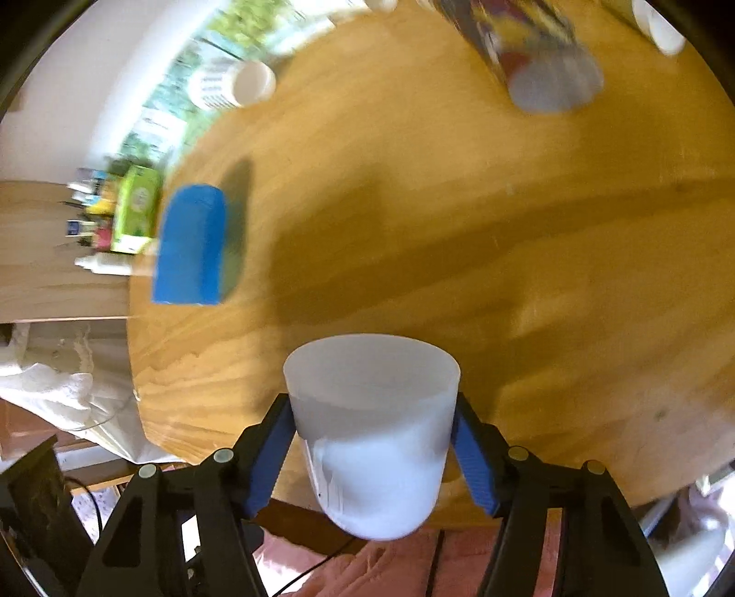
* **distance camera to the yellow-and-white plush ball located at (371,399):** Yellow-and-white plush ball not found
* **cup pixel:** (372,441)
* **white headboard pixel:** White headboard not found
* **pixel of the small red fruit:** Not in view
